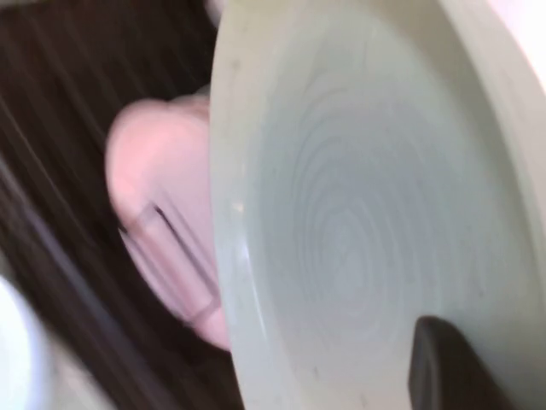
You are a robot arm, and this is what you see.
(1) whats closer to the camera the surface at (x=94, y=251) or the surface at (x=417, y=334)
Solution: the surface at (x=417, y=334)
(2) How far back from the lens is the surface at (x=49, y=361) (meters)?
Solution: 0.396 m
(3) So how far away from us is the surface at (x=46, y=168) in this picture (meters)?
Solution: 0.429 m
(4) Along the viewing direction, how far away is the surface at (x=130, y=358) (meters)?
Solution: 0.415 m
(5) How far is the surface at (x=100, y=147) from me, looking through this camera (meters)?
Solution: 0.449 m
(6) If I'm looking through this camera, how far away is the surface at (x=89, y=337) (meters)?
Solution: 0.409 m
